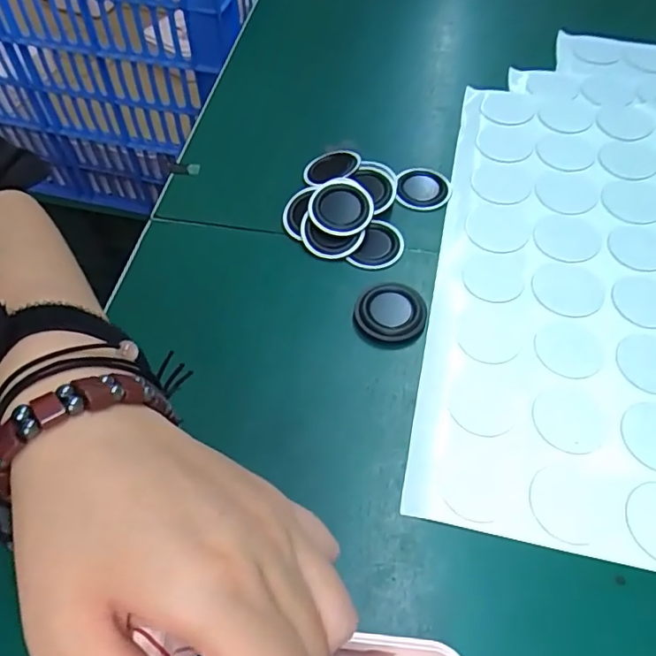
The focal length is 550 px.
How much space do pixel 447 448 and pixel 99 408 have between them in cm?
15.9

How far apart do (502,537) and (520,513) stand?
14 mm

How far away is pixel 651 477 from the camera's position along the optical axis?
0.817 ft

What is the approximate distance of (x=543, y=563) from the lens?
23.2 centimetres

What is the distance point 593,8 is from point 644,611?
1.374ft

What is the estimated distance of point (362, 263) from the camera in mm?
327

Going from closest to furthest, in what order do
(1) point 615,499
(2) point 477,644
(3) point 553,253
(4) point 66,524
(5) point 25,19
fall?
(4) point 66,524 < (2) point 477,644 < (1) point 615,499 < (3) point 553,253 < (5) point 25,19

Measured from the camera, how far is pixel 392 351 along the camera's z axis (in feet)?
0.97

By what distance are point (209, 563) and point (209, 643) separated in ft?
0.06

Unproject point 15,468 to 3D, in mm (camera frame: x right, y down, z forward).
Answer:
(-94, 42, 164)

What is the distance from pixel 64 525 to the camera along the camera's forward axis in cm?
14.5

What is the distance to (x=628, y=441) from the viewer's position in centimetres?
25.8

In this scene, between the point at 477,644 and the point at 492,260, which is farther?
the point at 492,260

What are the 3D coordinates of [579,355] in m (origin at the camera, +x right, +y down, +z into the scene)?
(0.130, 0.014, 0.282)

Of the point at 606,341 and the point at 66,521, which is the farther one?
the point at 606,341

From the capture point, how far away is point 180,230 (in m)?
0.35

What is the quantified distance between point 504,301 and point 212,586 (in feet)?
0.74

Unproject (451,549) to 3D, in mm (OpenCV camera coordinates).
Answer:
(53, 96, 236)

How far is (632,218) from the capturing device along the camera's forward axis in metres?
0.33

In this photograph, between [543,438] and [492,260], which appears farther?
[492,260]

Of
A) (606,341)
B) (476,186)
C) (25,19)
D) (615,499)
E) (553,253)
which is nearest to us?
(615,499)

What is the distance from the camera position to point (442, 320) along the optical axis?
0.30m

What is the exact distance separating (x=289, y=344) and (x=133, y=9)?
48.8cm
